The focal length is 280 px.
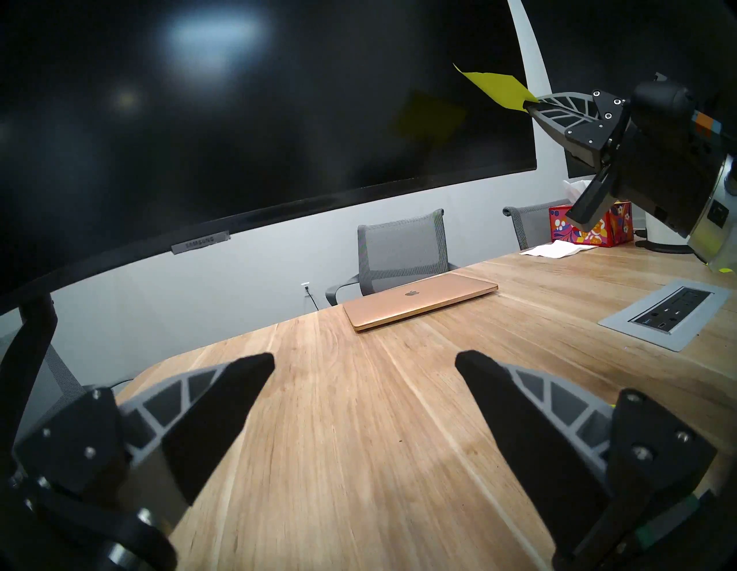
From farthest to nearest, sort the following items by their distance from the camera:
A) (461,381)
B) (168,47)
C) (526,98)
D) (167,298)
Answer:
1. (167,298)
2. (461,381)
3. (526,98)
4. (168,47)

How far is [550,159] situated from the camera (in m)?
2.152

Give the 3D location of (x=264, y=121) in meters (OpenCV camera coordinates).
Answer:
(-0.083, -0.132, 0.213)

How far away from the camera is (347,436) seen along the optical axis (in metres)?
0.262

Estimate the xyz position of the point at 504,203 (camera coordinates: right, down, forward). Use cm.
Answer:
(136.8, -79.8, 267.0)

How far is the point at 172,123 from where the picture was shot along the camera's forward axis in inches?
7.29

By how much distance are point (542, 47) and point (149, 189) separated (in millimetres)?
1627

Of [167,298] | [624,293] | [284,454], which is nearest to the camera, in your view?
[284,454]

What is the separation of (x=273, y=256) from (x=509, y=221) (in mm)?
2299

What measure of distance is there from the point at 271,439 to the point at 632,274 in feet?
2.209

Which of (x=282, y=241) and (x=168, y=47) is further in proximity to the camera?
(x=282, y=241)

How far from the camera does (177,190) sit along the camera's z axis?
0.653 ft

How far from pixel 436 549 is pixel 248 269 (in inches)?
98.72

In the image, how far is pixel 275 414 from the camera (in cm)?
32.1

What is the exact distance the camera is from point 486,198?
2.626m

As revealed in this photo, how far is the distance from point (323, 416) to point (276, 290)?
2294 mm

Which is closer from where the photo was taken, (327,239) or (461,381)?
(461,381)

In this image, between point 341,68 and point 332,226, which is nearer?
point 341,68

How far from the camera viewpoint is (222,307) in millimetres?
2384

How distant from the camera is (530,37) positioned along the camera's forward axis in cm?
149.0

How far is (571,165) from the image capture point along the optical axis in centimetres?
113.2

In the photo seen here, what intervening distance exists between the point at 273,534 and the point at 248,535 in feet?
0.069

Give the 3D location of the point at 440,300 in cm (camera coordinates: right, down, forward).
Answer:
(14.3, 3.2, 54.1)
